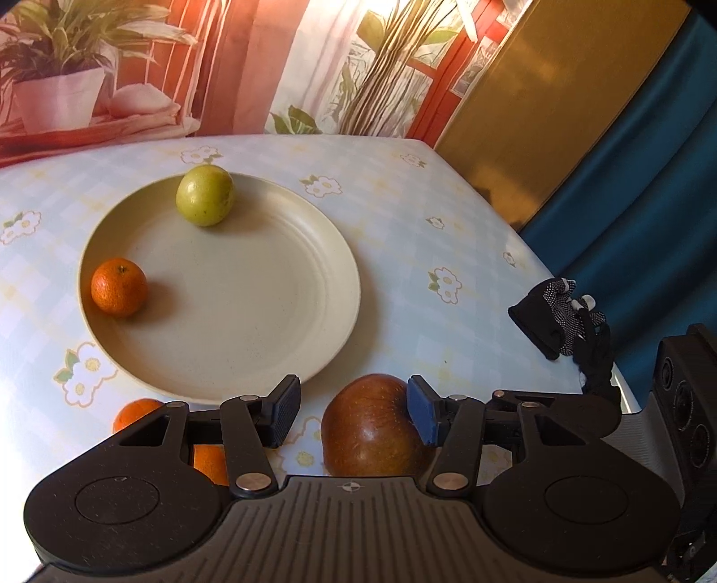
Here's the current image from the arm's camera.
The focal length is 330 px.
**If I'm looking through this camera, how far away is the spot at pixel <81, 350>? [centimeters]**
approximately 15.7 cm

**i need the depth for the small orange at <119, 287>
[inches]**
approximately 6.3 in

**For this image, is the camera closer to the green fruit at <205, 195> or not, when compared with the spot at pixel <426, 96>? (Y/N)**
Y

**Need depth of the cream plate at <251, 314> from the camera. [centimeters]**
approximately 21.8 cm

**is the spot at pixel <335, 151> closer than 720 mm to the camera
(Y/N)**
Y

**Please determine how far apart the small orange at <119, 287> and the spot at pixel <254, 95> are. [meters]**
approximately 0.397 m

